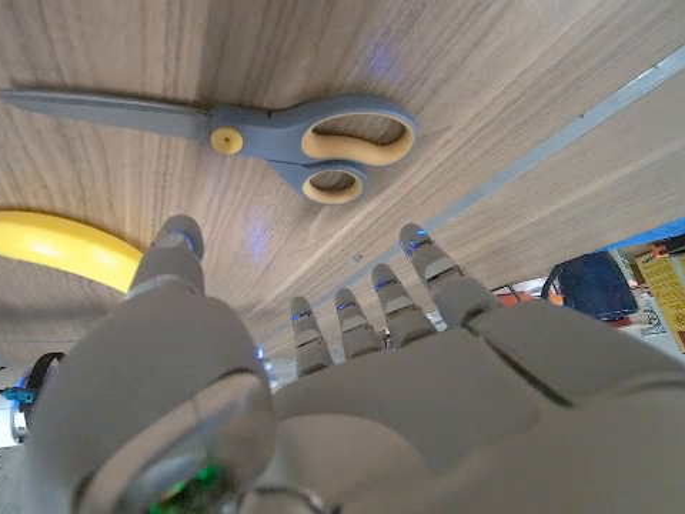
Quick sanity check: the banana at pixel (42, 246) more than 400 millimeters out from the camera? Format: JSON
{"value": false}
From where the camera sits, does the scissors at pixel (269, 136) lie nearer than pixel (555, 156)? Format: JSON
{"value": true}
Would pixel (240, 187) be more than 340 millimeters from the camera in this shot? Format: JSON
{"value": false}
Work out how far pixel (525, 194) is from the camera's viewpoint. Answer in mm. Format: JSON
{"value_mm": 290}
